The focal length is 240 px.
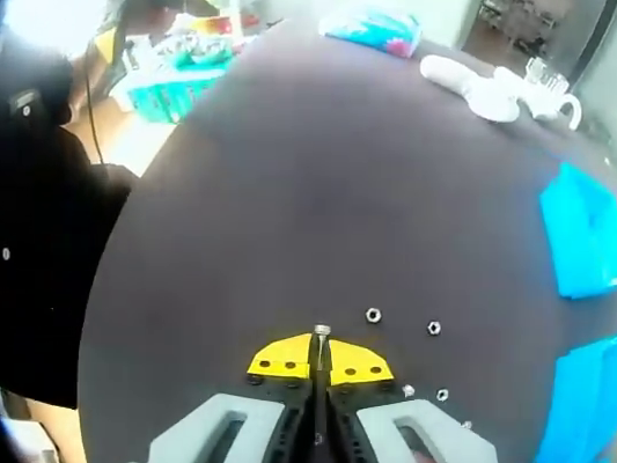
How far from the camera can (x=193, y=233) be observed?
150 millimetres

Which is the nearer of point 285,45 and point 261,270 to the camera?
point 261,270

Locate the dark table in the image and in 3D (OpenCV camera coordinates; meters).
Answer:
(289, 169), at (-0.013, -0.044, 0.171)

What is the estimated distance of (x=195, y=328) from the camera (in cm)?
12.6

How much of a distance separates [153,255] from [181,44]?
4.634 ft

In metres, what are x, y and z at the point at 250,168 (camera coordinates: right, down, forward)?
(-0.043, -0.045, 0.171)

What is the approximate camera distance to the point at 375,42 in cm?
25.3

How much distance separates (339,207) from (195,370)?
13.7cm

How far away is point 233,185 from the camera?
165 mm

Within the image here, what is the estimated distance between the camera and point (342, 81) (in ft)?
0.727

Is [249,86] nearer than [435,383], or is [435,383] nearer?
[435,383]

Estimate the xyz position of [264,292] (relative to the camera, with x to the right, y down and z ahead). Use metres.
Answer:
(-0.025, 0.035, 0.136)

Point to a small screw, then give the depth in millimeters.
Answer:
(321, 331), 123 millimeters

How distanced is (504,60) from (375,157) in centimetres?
149.6

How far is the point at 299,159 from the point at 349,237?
2.76 inches

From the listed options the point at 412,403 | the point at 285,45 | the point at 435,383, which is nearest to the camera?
the point at 412,403

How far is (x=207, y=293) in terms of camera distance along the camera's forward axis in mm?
135

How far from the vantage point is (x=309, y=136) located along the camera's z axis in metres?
0.185

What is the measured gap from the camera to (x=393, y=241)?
0.149 meters
